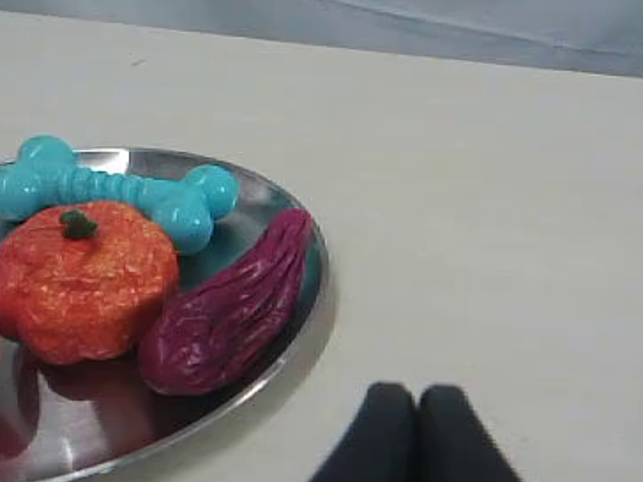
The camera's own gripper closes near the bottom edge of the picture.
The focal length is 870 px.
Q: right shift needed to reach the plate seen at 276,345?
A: Nope.
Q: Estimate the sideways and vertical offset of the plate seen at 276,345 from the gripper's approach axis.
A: Left by 5.3 cm, down by 11.3 cm.
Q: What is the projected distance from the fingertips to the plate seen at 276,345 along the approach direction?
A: ~25.2 cm.
